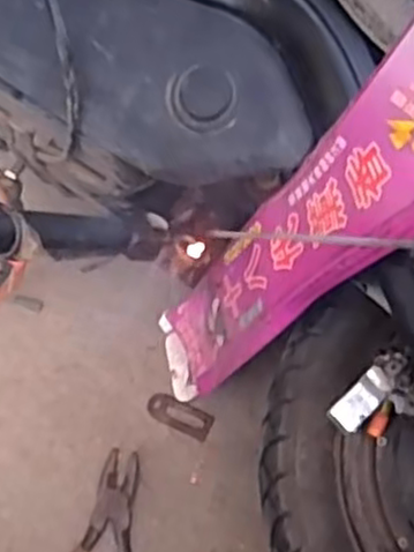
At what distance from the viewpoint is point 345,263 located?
19.20 inches

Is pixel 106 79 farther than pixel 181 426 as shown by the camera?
No

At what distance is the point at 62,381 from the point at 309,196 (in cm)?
36.2

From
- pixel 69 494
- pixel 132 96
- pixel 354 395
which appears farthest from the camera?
pixel 69 494

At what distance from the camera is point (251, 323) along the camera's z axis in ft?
1.968

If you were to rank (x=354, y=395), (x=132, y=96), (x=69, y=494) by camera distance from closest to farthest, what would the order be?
(x=354, y=395) → (x=132, y=96) → (x=69, y=494)

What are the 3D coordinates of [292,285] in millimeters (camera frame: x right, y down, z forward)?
(56, 6, 536)

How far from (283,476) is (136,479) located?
23.8cm

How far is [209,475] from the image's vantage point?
74.7 centimetres

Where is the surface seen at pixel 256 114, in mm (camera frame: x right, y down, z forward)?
(32, -104, 531)

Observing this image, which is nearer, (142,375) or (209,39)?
(209,39)

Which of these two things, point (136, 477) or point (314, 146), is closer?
point (314, 146)

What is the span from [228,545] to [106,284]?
27.0 cm

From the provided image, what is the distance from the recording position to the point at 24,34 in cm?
57.4

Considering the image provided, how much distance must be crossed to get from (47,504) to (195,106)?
40.0 cm

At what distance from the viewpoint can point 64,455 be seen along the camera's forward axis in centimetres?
76.1

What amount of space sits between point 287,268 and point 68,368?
32.0cm

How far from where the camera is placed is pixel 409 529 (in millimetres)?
524

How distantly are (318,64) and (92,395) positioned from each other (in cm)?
39.6

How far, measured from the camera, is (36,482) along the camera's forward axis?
75.5 centimetres

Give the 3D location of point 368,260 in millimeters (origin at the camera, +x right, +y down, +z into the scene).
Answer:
(95, -9, 477)

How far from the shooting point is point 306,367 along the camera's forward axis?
0.562 metres

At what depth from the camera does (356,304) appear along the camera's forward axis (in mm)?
556
